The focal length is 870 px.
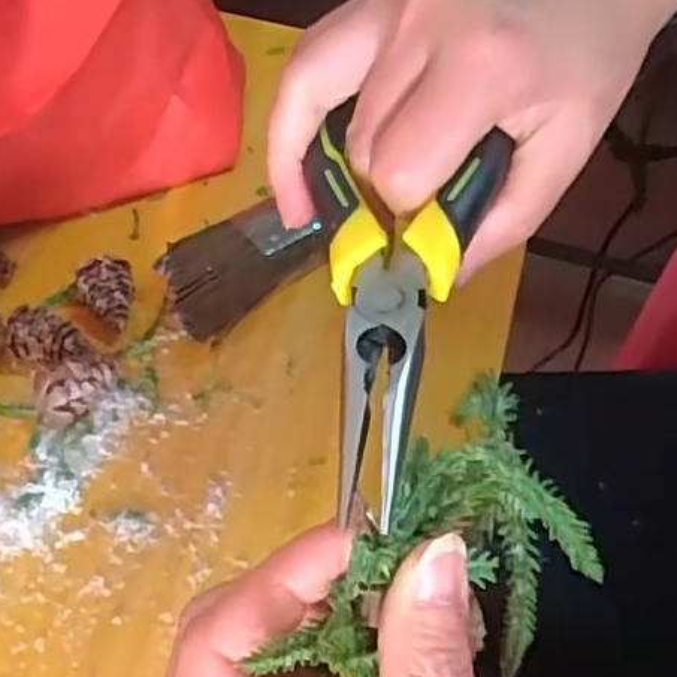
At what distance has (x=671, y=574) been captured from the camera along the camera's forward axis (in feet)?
1.263

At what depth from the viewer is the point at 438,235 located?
224mm

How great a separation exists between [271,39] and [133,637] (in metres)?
0.345

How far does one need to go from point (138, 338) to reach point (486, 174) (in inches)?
7.48

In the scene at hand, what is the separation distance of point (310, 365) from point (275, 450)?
0.040 m

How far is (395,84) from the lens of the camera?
23.0 cm

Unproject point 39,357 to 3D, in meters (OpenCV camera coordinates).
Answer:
(-0.119, 0.007, 0.347)

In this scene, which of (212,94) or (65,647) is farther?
(212,94)

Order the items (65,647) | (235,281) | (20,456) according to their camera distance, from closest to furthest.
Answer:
(65,647) < (20,456) < (235,281)

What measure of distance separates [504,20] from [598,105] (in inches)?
1.63

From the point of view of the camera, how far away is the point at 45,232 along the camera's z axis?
0.399 meters

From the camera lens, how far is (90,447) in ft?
1.108

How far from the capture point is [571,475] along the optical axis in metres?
0.399

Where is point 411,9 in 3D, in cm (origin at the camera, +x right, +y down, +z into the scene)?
(2.0, -8.8, 22.4)

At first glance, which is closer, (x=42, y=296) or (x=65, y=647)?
(x=65, y=647)

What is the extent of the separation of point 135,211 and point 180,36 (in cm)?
8.7

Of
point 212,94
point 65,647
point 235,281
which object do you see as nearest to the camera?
point 65,647

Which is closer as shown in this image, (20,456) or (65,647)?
(65,647)

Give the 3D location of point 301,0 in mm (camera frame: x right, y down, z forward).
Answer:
(-43, -390, 961)

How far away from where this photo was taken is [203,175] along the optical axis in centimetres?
42.9

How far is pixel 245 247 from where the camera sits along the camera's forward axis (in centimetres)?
37.8

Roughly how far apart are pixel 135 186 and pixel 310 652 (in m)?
0.282

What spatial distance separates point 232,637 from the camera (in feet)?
0.580
